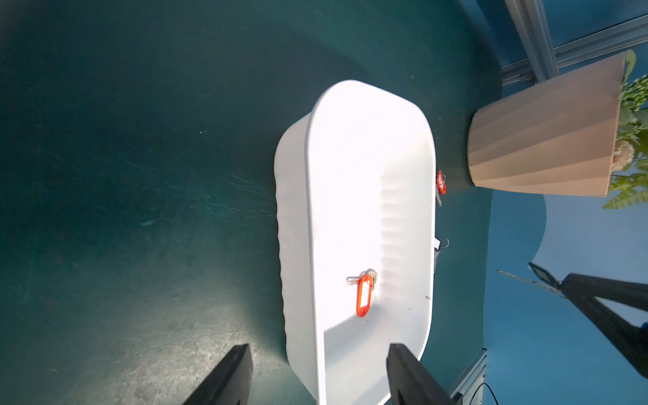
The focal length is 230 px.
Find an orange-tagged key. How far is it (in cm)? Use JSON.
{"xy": [365, 283], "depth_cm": 26.4}
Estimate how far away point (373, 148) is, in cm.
23.1
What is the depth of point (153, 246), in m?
0.139
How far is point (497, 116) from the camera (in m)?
0.411
